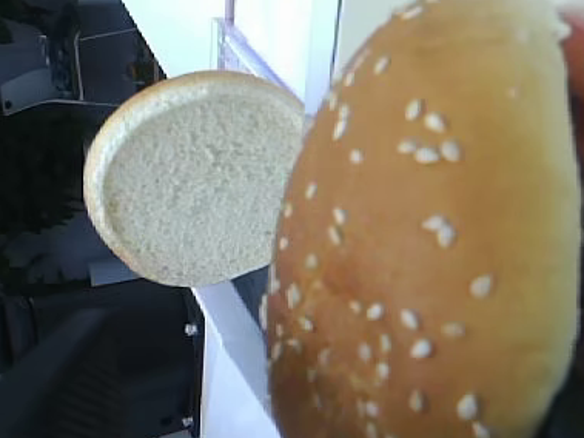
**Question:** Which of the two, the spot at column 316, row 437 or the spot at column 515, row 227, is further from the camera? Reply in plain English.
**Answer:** It would be the spot at column 316, row 437.

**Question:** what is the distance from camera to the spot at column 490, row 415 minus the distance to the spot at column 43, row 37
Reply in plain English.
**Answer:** Something like -3.257 metres.

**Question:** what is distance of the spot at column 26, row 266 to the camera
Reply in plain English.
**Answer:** I'd say 3.731 metres.

